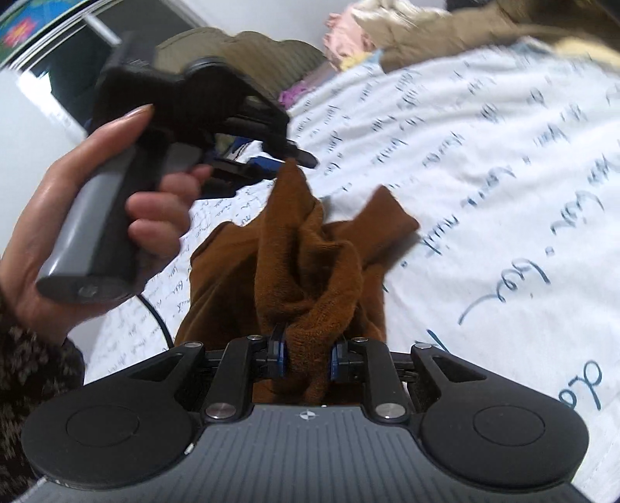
[request] camera to the quilt seen at x=503, y=175 distance pls
Use cm. A rough figure will do. Leave out the unit.
[reply] 15
[request] The surface at x=308, y=421 — depth? Use cm. A rough figure will do. Leave out the unit.
[reply] 5
[request] Which of these two is further from the camera: the surface at x=190, y=161, the surface at x=167, y=311?
[reply] surface at x=167, y=311
[request] Distance of the surface at x=248, y=364 from camera < 12 centimetres? Write 1 for yes and 0 for no.
[reply] 1
[request] Please identify which of the surface at x=208, y=440 and the surface at x=248, y=15 is nearest the camera.
[reply] surface at x=208, y=440
[request] Between the quilt seen at x=503, y=175 and the surface at x=382, y=371, what's the distance? Use cm. A rough figure will do. Leave out the unit.
[reply] 16
[request] Give me the depth of the surface at x=382, y=371. Use cm. A rough figure will do. Leave out the unit.
[reply] 7
